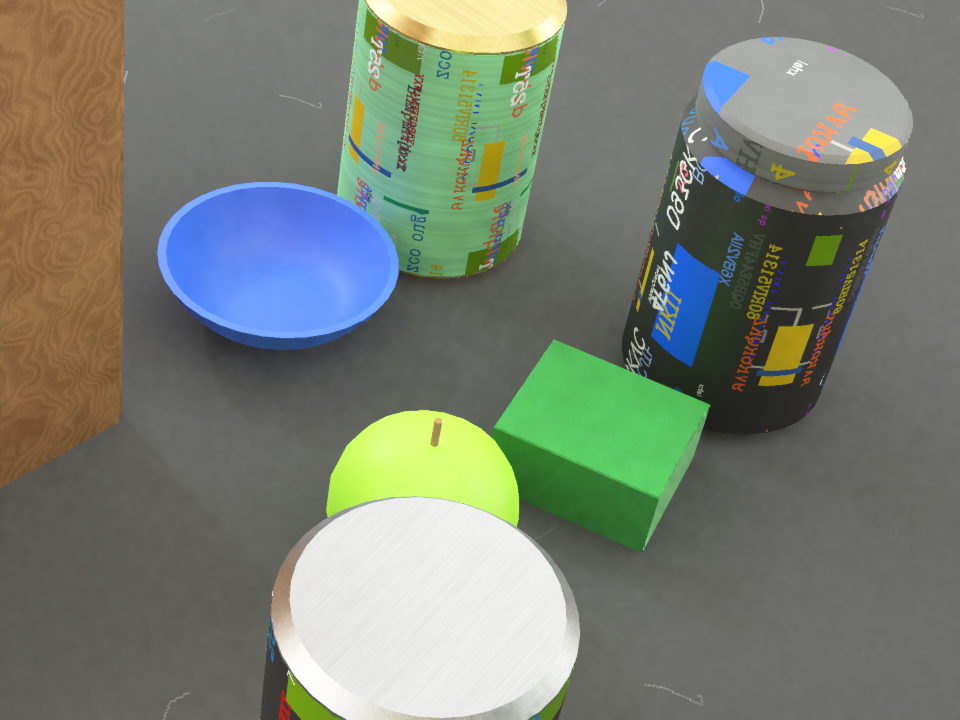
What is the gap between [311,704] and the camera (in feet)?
1.297

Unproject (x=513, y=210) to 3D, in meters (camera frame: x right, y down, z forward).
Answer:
(0.013, -0.056, 0.659)

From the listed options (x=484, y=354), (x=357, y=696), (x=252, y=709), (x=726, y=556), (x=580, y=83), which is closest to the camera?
(x=357, y=696)

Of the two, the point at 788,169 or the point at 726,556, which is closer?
the point at 788,169

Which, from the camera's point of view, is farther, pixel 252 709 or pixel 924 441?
pixel 924 441

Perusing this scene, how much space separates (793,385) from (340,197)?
18.3 centimetres

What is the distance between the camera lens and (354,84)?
2.078ft

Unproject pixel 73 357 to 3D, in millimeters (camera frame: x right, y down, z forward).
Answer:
(-129, -1, 552)

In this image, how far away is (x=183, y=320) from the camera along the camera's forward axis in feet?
2.072

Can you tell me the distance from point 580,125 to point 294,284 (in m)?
0.173

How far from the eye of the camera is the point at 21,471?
0.566 metres

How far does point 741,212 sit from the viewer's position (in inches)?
22.05

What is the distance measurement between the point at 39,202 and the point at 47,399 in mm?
80

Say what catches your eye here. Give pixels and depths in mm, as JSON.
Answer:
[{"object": "can", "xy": [448, 125], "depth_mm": 614}, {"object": "block", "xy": [599, 443], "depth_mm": 577}]

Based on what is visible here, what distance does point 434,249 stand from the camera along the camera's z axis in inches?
25.71

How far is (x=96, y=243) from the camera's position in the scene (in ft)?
1.735

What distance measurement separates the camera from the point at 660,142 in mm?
757

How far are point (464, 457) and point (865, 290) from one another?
244mm
